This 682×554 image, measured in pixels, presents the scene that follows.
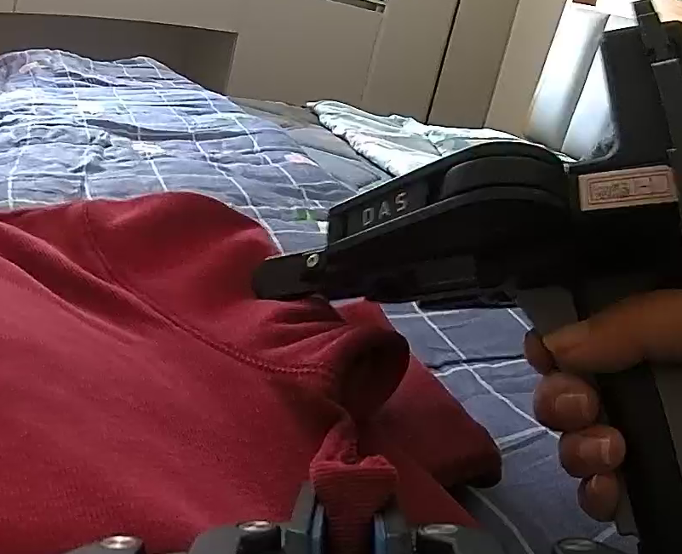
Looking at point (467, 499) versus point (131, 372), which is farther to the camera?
point (467, 499)

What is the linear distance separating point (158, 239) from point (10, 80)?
944 mm

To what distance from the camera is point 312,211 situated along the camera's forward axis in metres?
0.565

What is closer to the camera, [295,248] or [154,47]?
[295,248]

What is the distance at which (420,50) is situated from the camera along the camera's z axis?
83.92 inches

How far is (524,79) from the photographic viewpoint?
220.1cm

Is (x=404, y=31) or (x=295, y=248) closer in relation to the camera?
(x=295, y=248)

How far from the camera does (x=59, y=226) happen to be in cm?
28.1

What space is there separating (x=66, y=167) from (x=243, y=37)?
1.444 meters

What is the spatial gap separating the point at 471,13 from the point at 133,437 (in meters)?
2.299

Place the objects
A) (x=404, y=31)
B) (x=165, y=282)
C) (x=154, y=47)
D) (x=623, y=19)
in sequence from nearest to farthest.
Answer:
(x=165, y=282), (x=623, y=19), (x=154, y=47), (x=404, y=31)

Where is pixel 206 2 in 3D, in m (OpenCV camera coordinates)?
(-0.401, -0.832, 1.747)

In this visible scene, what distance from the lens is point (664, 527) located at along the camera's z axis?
0.533 feet

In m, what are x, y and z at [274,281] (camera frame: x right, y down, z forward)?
(-0.027, 0.002, 0.253)

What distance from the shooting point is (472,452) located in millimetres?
235

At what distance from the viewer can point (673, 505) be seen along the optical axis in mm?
163

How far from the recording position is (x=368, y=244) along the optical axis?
0.207 metres

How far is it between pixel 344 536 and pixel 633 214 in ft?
0.409

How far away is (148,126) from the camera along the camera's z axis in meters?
0.789

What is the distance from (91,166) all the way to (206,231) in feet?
1.103

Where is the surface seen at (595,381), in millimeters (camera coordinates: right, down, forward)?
(85, 33, 196)

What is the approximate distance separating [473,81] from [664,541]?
232.3cm

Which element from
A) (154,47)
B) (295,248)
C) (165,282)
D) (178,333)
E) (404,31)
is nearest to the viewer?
(178,333)
